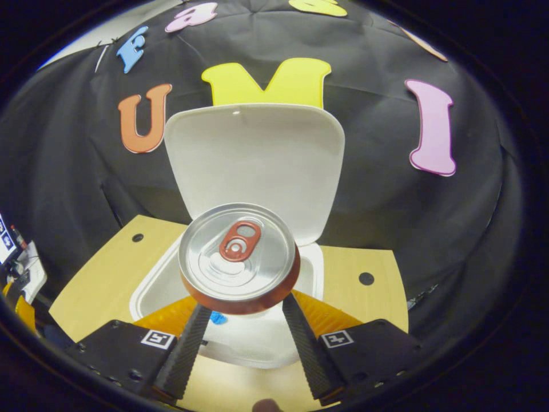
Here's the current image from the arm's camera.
the point at (245, 152) range from camera - 174 millimeters
the red pop can seen at (240, 257) range from camera - 97 millimeters
the point at (257, 210) range from camera - 116 millimeters
the point at (206, 304) range from camera - 86 millimeters
the point at (390, 280) range from camera - 462 millimeters
